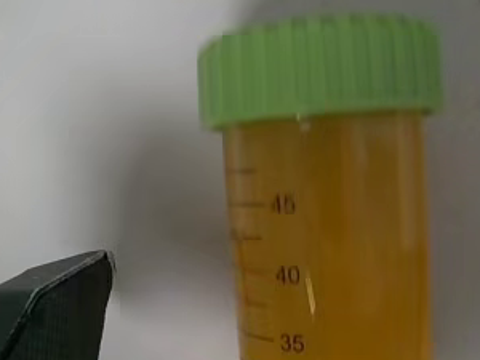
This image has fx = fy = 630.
Q1. Someone sees this photo reflected in a mirror. Which half, right or left, should they look at to find the green cap at pixel x=343, y=63?
A1. left

Q2. In normalised coordinates running from -1 at the left edge to +1 at the right edge, is the yellow tube's horizontal coordinate positive or negative?
A2. positive

